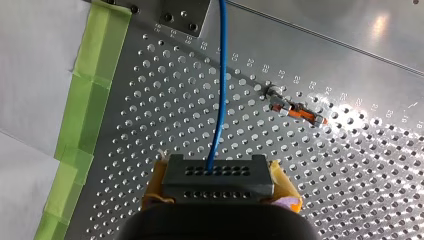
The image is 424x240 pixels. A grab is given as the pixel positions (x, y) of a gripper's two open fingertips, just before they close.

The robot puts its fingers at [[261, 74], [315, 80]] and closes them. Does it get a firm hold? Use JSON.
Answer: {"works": false, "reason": "misses"}

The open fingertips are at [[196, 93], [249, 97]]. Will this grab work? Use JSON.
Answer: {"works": true}

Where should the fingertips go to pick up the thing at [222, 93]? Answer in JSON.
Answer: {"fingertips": [[204, 95], [239, 94]]}

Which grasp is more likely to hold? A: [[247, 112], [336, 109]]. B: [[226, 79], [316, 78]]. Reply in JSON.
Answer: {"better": "A", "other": "slips"}

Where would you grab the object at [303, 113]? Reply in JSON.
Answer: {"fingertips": [[284, 124], [299, 89]]}

